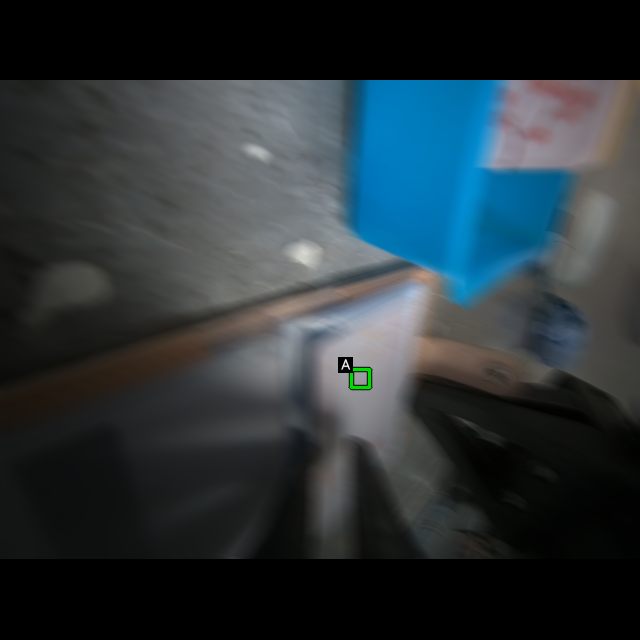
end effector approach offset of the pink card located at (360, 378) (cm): 2.3
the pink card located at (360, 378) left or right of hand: right
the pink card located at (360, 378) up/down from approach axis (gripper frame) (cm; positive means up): 1.5
